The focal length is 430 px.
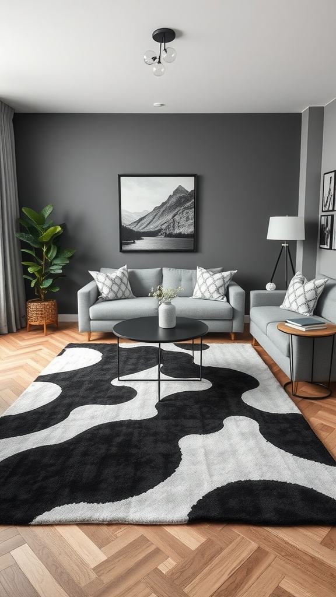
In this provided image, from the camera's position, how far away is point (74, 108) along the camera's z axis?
209 inches

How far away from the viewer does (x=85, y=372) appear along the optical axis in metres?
3.85

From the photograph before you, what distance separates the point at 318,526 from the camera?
6.37 ft

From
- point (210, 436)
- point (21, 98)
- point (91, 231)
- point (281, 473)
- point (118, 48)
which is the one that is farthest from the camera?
point (91, 231)

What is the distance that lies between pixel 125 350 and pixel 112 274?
3.56 ft

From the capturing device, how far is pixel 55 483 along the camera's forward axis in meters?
2.20

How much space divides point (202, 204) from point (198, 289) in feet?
4.01

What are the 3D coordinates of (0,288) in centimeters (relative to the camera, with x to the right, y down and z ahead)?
(-200, -12, 512)

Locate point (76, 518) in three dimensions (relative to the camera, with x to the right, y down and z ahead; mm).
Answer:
(-417, 1003, 1959)

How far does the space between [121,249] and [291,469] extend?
3989 millimetres

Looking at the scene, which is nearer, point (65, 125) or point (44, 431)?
point (44, 431)

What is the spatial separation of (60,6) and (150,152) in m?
2.78

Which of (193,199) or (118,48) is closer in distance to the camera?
(118,48)

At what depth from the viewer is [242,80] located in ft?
13.9

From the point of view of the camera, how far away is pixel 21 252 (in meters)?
5.66

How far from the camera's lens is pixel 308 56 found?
366cm

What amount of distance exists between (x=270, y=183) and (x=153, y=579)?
492 centimetres

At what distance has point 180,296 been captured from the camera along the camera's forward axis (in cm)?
545

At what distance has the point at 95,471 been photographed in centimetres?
230

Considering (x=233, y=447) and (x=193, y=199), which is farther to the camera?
(x=193, y=199)

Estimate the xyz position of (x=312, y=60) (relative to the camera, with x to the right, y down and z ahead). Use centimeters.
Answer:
(126, -207, 373)

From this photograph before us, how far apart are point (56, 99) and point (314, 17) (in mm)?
3011

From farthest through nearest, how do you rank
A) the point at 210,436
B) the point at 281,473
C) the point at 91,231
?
1. the point at 91,231
2. the point at 210,436
3. the point at 281,473
